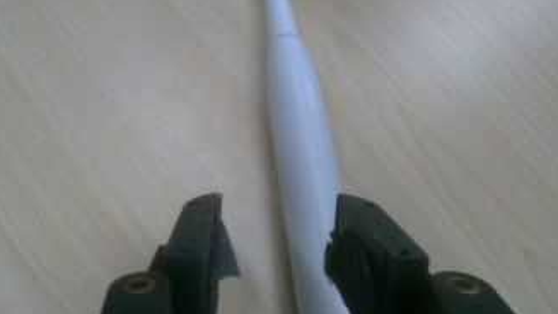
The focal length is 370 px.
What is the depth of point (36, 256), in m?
0.143
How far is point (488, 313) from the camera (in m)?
0.061
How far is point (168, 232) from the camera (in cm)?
15.5
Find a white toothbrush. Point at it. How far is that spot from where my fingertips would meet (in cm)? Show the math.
Where the fingertips would meet: pixel (272, 219), depth ≈ 11.2 cm
White toothbrush: pixel (304, 183), depth ≈ 15.5 cm
Ahead = object depth - fingertip depth = 15.5 - 11.2 = 4.3 cm
Right of the fingertips ≈ 1.7 cm
Down from the fingertips ≈ -1.2 cm
Distance = sqrt(ahead^2 + right^2 + down^2) = sqrt(4.3^2 + 1.7^2 + (-1.2)^2) = 4.8 cm
